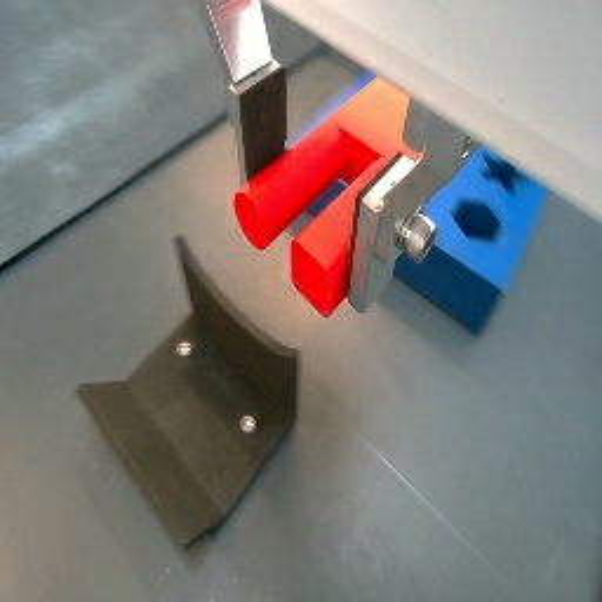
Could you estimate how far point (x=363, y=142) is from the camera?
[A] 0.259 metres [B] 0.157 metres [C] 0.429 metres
[B] 0.157 metres
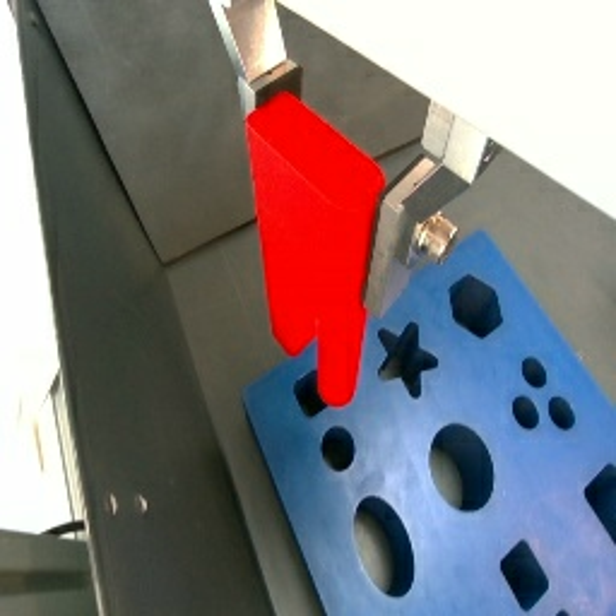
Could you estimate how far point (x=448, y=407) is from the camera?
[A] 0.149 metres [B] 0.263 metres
[B] 0.263 metres
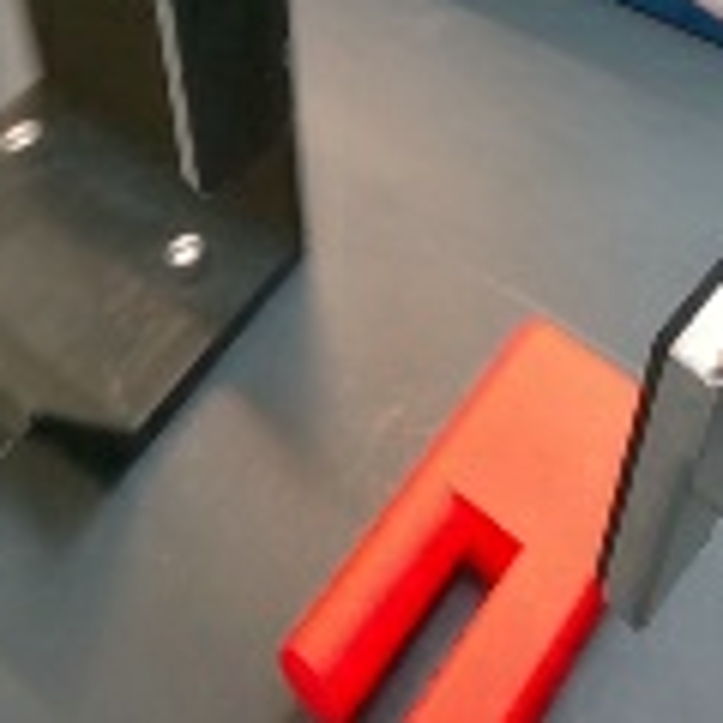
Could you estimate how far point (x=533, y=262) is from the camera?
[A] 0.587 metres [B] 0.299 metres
[B] 0.299 metres
